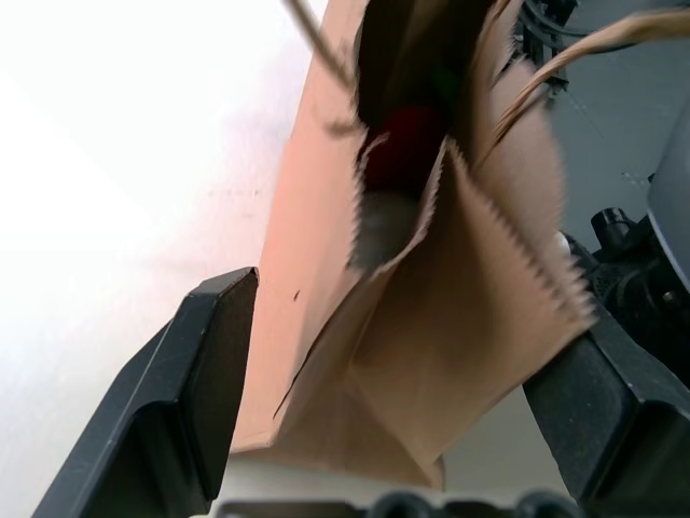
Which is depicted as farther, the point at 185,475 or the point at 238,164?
the point at 238,164

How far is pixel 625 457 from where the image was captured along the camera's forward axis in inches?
2.53

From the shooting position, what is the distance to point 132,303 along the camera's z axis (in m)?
0.19

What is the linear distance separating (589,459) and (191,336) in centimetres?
6.7

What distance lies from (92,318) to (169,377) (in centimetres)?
15.1

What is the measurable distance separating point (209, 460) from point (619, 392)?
0.06 m

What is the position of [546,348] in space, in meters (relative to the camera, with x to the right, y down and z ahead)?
(0.034, 0.014, 0.073)

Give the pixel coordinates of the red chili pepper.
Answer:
(404,150)

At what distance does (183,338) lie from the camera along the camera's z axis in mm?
68

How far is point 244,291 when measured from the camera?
87 mm

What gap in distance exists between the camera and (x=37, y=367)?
17.1 centimetres

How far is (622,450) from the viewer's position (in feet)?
0.21

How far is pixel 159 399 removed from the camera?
6.0 centimetres

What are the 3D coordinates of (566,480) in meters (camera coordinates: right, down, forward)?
(0.038, 0.037, 0.073)

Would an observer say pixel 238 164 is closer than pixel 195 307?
No

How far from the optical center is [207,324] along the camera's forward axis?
7.0 centimetres

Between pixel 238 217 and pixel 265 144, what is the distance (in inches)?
2.39
